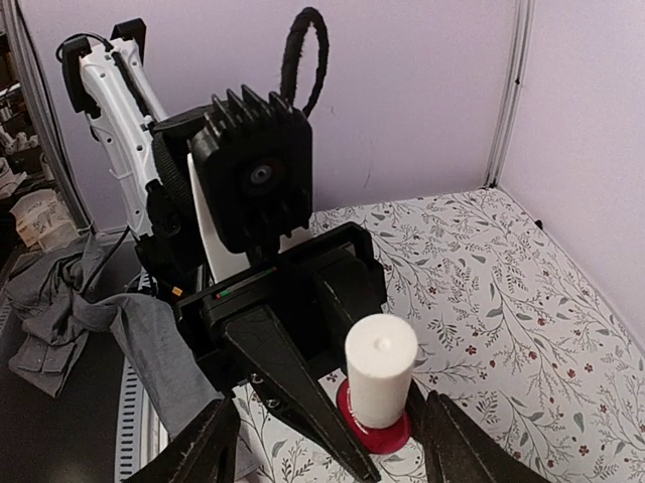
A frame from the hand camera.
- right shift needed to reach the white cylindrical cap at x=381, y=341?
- Yes
